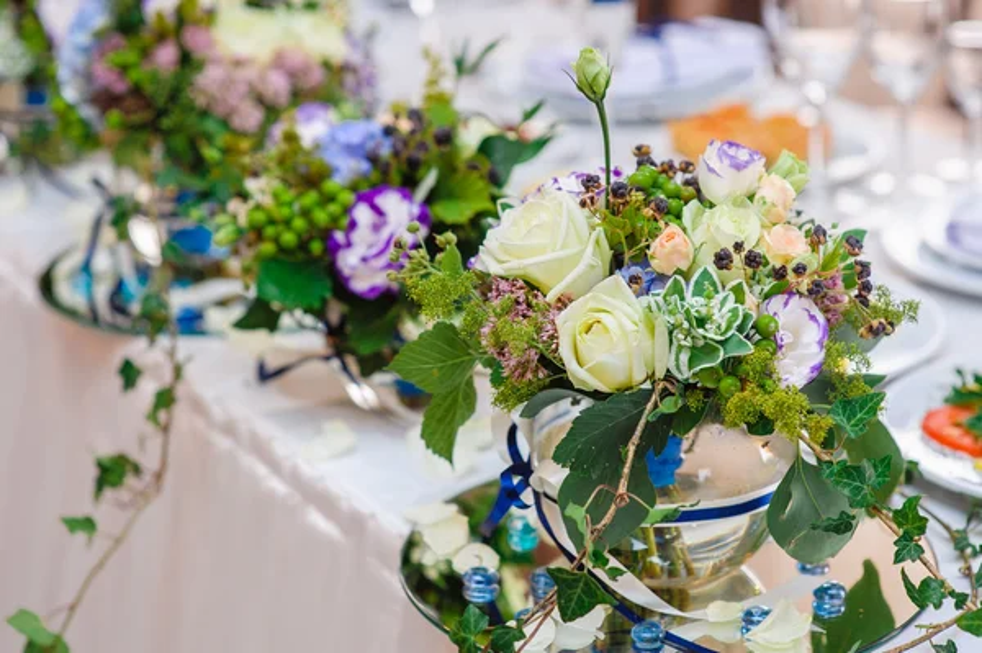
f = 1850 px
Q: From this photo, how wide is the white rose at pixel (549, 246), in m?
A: About 0.060 meters across.
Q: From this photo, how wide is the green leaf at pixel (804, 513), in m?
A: About 0.039 meters across.
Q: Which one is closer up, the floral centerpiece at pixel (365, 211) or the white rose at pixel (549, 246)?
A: I'd say the white rose.
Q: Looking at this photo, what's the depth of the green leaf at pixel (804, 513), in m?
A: Somewhere near 0.891 meters.
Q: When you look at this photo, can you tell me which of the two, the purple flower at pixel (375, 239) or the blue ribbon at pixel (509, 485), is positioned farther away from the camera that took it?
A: The purple flower is more distant.
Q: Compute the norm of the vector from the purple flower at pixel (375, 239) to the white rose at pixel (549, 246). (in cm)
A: 25.6 centimeters
